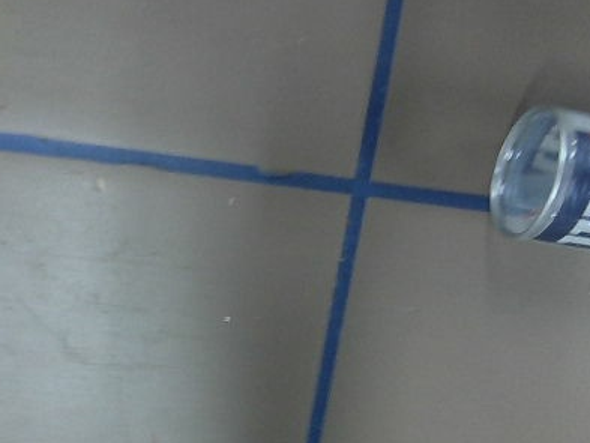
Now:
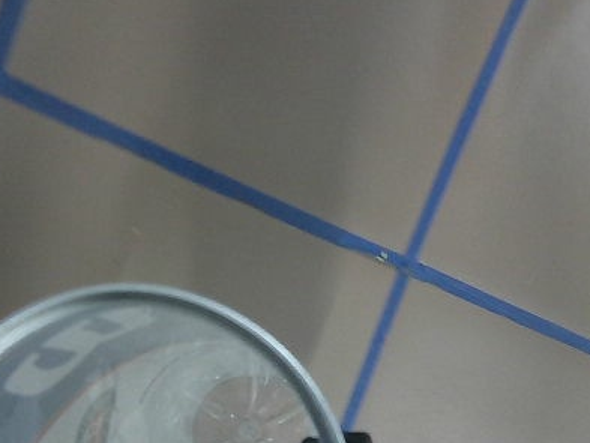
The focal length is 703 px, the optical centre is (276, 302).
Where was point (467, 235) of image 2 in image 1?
out of view
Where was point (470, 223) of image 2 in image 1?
out of view
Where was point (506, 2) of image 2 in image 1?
out of view
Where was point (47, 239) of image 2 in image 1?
out of view
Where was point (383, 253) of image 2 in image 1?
out of view
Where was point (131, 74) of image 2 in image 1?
out of view
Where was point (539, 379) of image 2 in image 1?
out of view
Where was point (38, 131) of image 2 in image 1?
out of view
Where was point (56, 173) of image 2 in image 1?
out of view
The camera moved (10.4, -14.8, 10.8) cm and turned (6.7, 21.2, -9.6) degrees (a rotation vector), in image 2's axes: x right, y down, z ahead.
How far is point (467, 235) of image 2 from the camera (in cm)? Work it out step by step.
In image 1: out of view, so can't triangulate
Estimated depth ≈ 42.7 cm
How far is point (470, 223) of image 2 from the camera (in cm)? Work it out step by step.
In image 1: out of view, so can't triangulate
Estimated depth ≈ 42.6 cm
